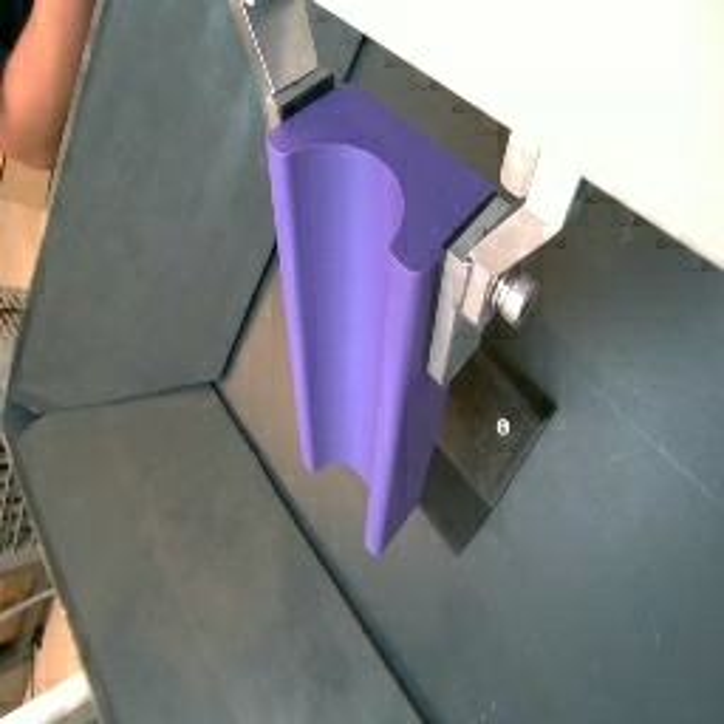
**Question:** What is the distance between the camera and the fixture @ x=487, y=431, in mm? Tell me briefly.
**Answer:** About 345 mm from the camera.

